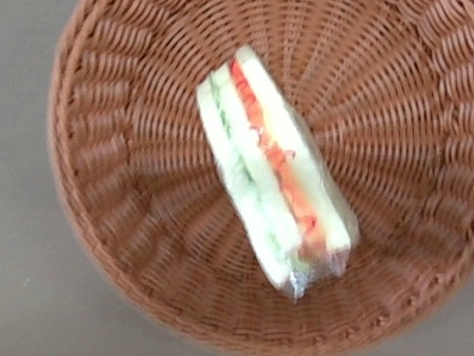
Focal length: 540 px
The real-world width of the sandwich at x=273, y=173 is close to 54 mm.
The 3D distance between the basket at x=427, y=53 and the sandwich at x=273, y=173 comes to 146 mm.
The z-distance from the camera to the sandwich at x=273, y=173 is 294 mm.
